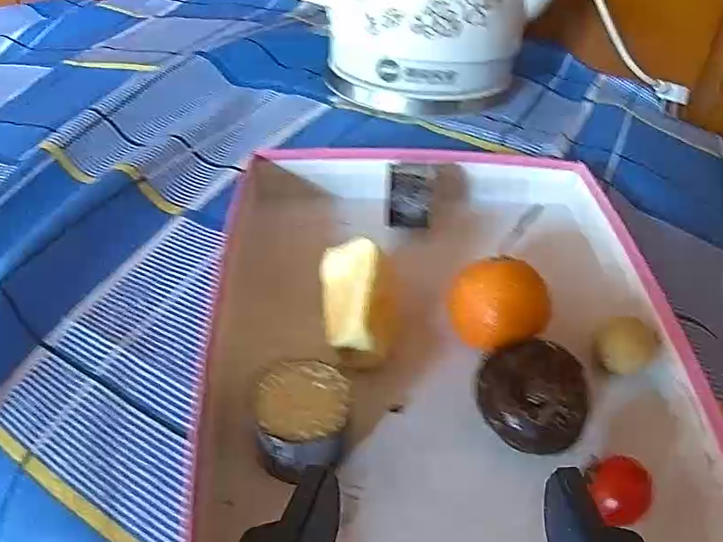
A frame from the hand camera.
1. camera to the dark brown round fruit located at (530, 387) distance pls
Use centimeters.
It's 19.3 cm away.
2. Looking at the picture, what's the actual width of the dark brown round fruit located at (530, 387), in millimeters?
Something like 40 mm.
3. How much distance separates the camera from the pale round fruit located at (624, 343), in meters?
Roughly 0.222 m.
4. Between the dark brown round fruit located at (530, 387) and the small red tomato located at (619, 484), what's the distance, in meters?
Roughly 0.047 m.
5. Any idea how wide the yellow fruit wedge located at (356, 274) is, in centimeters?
roughly 2.8 cm
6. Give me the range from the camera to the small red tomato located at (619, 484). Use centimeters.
Close to 17.4 cm.
